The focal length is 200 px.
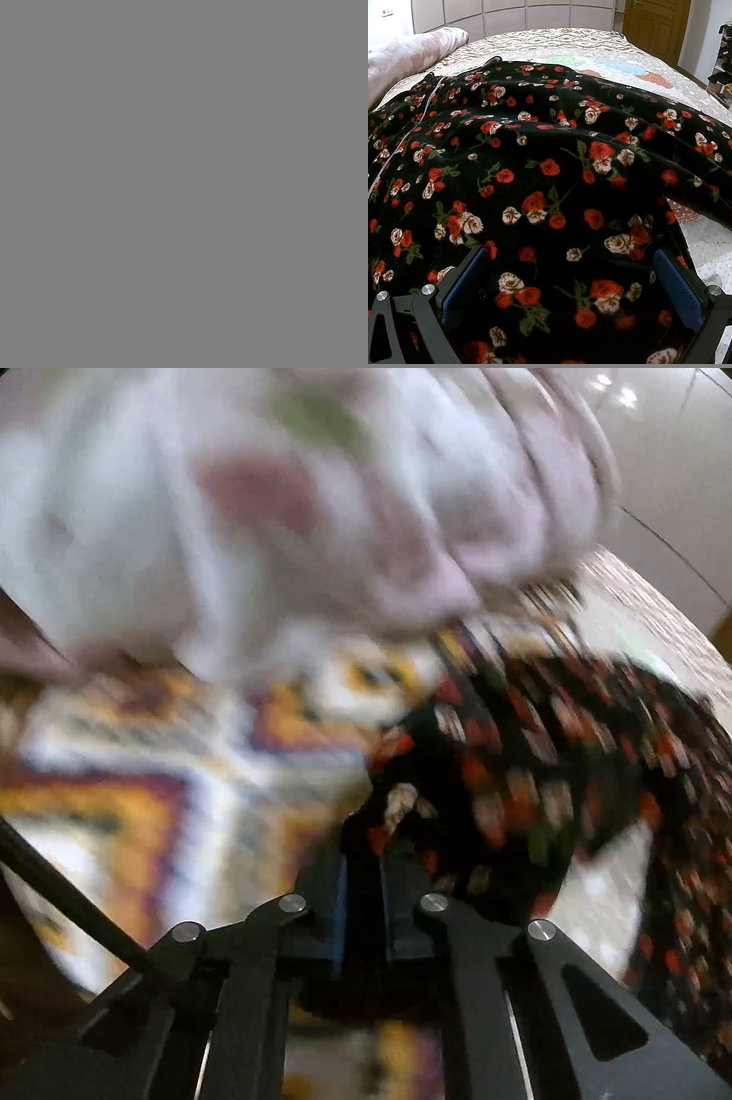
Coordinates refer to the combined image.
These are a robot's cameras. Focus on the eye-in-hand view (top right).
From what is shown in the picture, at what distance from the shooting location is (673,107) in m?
0.18

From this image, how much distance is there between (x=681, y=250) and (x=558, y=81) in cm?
21.8

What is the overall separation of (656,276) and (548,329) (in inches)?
2.57

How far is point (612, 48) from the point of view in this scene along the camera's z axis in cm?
56.7

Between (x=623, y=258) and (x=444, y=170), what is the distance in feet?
0.49

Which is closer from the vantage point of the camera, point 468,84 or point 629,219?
point 629,219

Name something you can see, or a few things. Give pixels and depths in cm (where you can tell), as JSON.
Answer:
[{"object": "roll", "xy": [385, 64]}, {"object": "large black dress", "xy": [544, 169], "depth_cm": 13.6}, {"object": "wooden door", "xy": [655, 11]}]

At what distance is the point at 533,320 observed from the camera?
78mm

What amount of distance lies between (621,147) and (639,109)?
96 millimetres

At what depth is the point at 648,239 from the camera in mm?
105

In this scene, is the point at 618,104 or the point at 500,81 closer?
the point at 618,104

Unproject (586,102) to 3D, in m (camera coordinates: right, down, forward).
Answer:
(0.032, -0.074, 0.168)

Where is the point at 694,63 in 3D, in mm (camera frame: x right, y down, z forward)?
(1957, -1734, 1801)

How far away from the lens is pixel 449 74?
40.6 centimetres

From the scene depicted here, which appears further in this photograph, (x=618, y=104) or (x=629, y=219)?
(x=618, y=104)

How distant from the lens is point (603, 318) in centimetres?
7.7

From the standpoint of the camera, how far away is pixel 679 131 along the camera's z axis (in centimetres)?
16.4

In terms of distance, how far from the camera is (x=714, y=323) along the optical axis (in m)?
0.03
